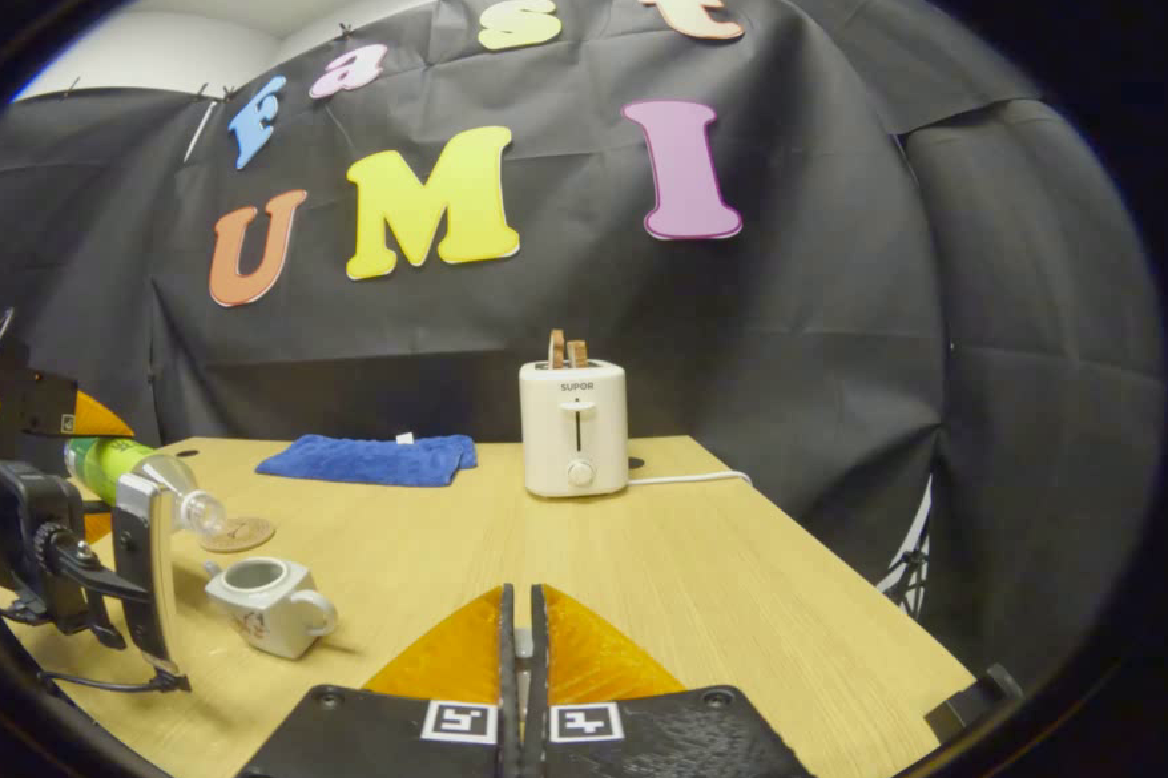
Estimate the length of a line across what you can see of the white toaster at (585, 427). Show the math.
True size ~ 12.5 cm
Opposite edges: (521, 431), (626, 425)
Size in pixels = sqrt((626 - 521)**2 + (431 - 425)**2) = 105 px
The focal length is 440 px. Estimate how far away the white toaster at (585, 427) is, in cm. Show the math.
Depth = focal length * true size / size in pixels = 440 * 12.5 / 105 = 52.4 cm
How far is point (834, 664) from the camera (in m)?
0.169
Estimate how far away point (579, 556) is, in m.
0.370
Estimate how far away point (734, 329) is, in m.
0.668
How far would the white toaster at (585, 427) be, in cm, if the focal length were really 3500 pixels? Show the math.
Depth = focal length * true size / size in pixels = 3500 * 12.5 / 105 = 416.7 cm
